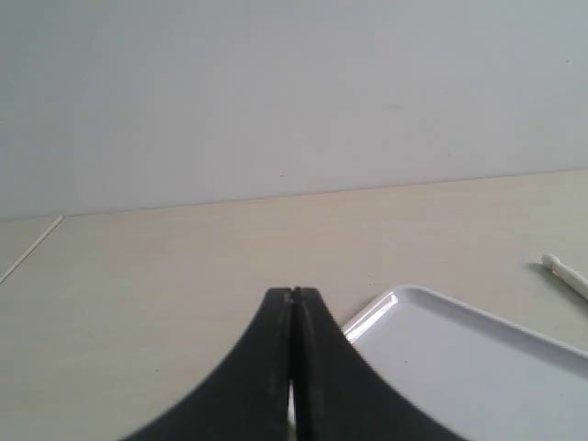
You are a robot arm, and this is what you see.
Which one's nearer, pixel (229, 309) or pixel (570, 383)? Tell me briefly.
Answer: Pretty sure it's pixel (570, 383).
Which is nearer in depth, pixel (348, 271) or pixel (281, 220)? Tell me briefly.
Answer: Pixel (348, 271).
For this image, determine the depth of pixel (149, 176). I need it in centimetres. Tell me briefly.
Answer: The depth is 67.6 centimeters.
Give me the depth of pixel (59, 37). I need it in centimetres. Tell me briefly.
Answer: Roughly 57.6 centimeters from the viewpoint.
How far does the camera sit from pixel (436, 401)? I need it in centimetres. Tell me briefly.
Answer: It's about 34.1 centimeters away.
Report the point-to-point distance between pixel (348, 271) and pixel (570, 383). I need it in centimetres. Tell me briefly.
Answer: About 22.5 centimeters apart.
